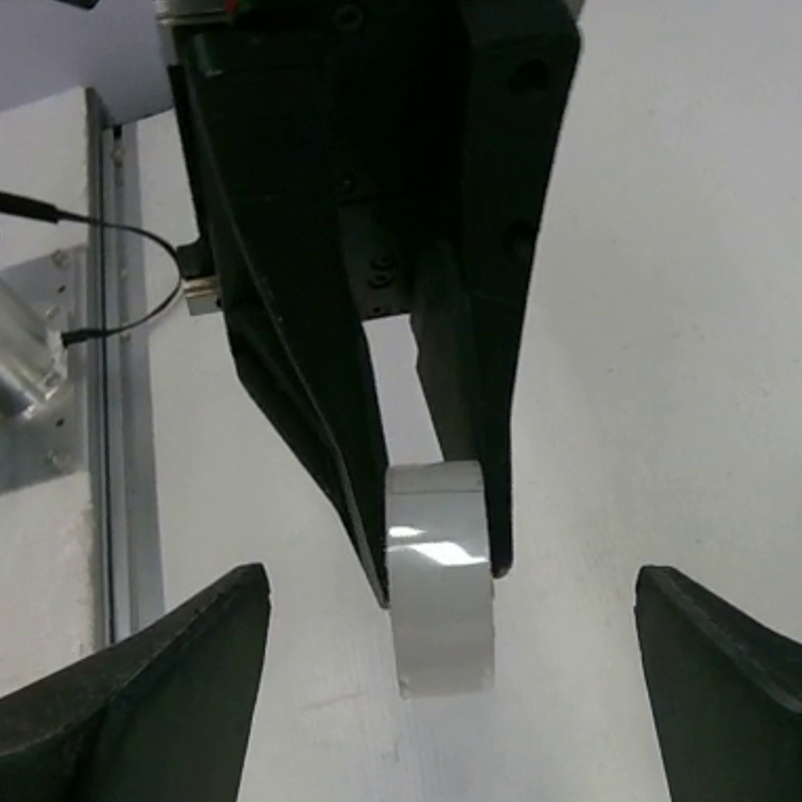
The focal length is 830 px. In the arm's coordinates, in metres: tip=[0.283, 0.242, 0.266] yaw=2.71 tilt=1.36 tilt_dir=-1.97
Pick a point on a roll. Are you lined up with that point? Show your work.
Roll: pixel (440, 600)
Going straight down, the gripper lands at: (549, 791)
Offset right in the picture ~ -0.003 m
Offset up in the picture ~ 0.000 m
Picture right, in the arm's axes = (cos(yaw), sin(yaw)) = (cos(2.71), sin(2.71)) = (-0.908, 0.418)
Picture up, in the arm's axes = (-sin(yaw), cos(yaw)) = (-0.418, -0.908)
Move = offset right * picture right + offset up * picture up = -0.003 * (-0.908, 0.418) + 0.000 * (-0.418, -0.908) = (0.003, -0.001) m
Goal = tip + move = (0.283, 0.242) + (0.003, -0.001) = (0.286, 0.241) m
Distance to move = sqrt(0.003**2 + (-0.001)**2) = 0.003 m
Lined up (within 0.02 m)? 0.003 < 0.02, so yes
